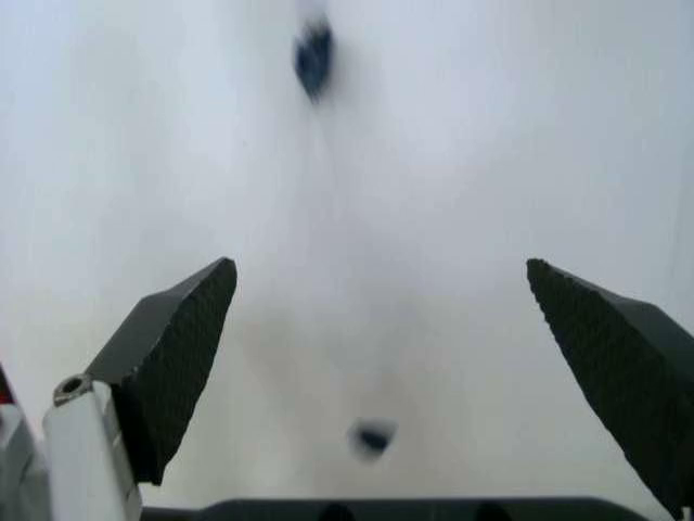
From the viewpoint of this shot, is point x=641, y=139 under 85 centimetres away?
yes
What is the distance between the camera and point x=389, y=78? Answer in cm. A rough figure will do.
around 43 centimetres
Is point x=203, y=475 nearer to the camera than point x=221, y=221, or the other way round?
point x=221, y=221
